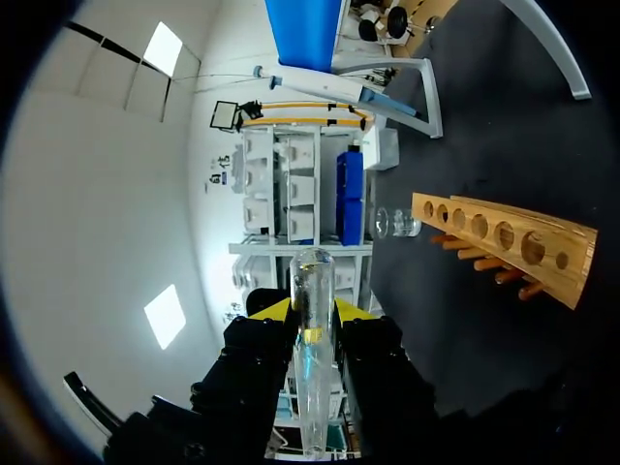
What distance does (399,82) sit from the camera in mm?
396

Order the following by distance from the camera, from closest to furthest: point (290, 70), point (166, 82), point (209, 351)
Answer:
point (290, 70) < point (166, 82) < point (209, 351)

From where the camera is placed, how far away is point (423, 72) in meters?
0.260

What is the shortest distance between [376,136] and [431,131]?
0.655ft

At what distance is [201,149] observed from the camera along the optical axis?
221.9cm

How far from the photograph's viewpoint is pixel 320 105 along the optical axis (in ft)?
5.711

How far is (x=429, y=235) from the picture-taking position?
34.9cm

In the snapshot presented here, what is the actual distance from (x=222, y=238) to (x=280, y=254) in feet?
3.350

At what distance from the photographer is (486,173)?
187mm

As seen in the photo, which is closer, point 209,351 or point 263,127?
point 263,127

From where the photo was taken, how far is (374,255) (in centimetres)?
72.2

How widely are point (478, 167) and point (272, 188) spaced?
5.631ft

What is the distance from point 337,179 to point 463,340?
217.6 centimetres

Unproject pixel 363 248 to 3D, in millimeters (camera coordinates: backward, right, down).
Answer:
(-1919, 476, 215)

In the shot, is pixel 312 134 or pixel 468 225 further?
pixel 312 134

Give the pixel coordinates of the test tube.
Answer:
(312, 281)

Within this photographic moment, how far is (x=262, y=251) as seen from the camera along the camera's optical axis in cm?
190.2

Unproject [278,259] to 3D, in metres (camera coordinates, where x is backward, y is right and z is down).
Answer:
(-2.178, -0.387, 0.358)
